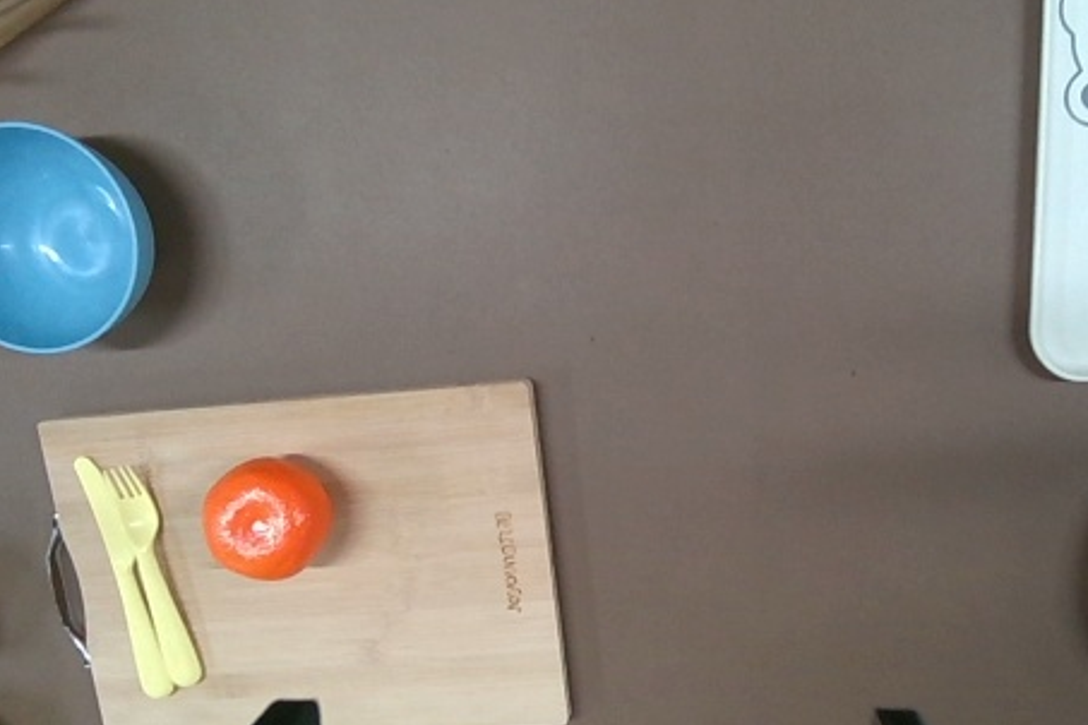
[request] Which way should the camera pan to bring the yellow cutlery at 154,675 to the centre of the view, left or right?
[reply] left
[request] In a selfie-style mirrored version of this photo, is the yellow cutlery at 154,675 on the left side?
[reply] no
